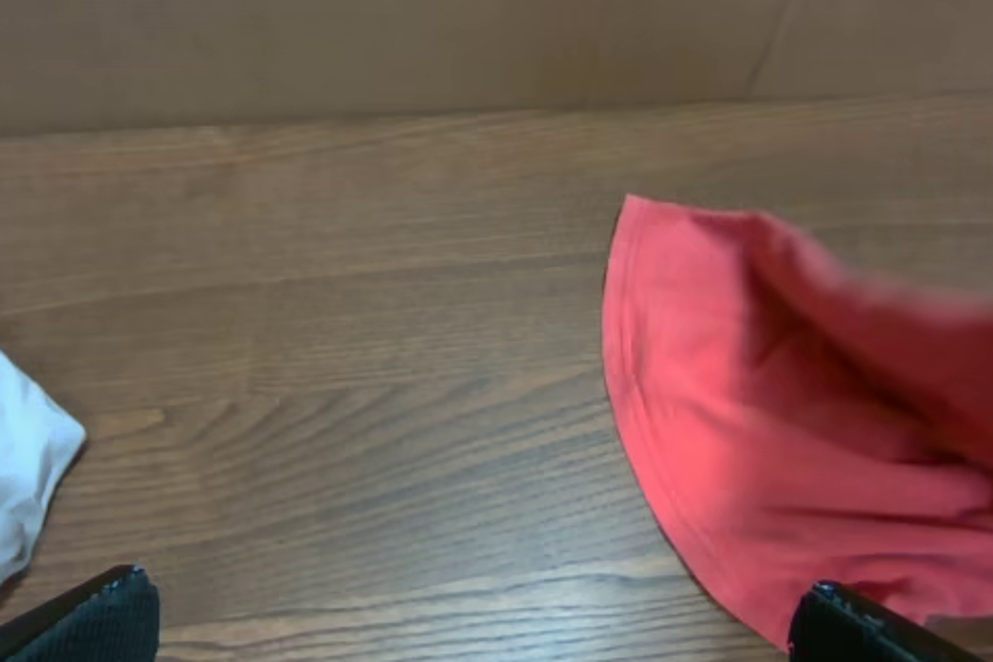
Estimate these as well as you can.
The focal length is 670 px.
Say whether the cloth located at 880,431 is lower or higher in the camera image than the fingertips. Higher.
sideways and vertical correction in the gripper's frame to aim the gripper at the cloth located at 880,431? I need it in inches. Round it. 9 in to the right, then 5 in down.
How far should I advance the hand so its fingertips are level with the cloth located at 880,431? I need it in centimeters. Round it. 27 cm.
